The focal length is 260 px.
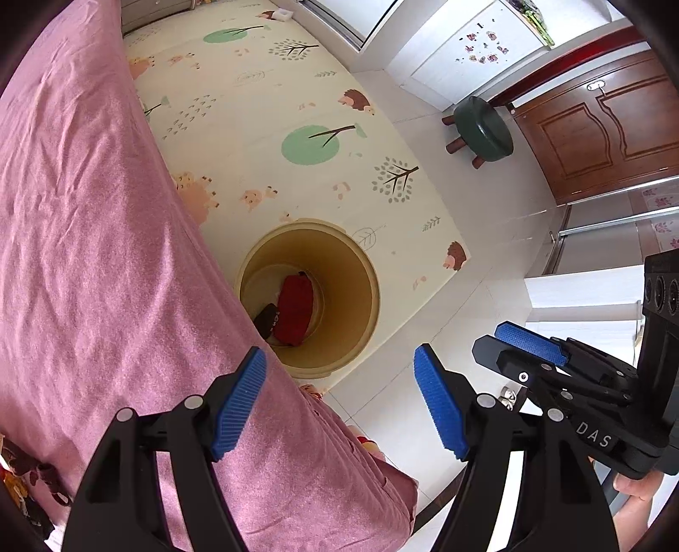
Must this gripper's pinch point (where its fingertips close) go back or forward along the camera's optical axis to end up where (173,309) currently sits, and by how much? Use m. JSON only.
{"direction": "forward", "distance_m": 0.039}

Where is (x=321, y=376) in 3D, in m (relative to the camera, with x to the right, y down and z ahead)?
(-0.034, 0.167, 0.452)

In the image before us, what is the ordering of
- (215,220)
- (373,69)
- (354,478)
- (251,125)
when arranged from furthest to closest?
1. (373,69)
2. (251,125)
3. (215,220)
4. (354,478)

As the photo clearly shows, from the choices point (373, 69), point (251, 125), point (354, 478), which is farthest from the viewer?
point (373, 69)

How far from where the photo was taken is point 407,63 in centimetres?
86.0

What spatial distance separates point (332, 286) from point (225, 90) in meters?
0.793

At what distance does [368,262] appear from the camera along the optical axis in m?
0.524

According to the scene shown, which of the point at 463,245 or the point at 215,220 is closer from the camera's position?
the point at 215,220

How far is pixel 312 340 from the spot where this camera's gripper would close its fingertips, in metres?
0.559

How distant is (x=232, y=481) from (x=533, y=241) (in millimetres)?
1865

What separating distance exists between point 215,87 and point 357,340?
95.5 cm

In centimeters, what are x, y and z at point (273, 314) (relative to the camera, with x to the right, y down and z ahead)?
(-17.6, 8.2, 67.1)

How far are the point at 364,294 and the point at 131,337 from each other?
453mm

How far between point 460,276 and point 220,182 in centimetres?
96.0

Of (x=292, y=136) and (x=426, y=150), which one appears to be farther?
(x=426, y=150)

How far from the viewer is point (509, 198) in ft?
4.143

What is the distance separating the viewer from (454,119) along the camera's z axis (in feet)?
3.168

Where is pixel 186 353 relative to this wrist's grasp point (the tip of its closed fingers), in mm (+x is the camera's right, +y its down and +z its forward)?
(-118, 19, 40)

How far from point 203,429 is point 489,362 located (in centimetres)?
14.9

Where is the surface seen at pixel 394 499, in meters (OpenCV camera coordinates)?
(0.075, 0.295, 0.262)

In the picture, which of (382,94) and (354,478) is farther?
(382,94)

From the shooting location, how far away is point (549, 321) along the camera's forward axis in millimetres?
1075

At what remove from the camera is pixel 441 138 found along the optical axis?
106.1cm

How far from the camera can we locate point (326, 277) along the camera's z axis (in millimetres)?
683

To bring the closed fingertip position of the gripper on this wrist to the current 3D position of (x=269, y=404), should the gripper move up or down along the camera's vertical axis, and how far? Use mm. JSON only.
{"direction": "down", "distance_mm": 66}

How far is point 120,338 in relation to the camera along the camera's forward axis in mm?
148

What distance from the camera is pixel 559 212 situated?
1571 millimetres
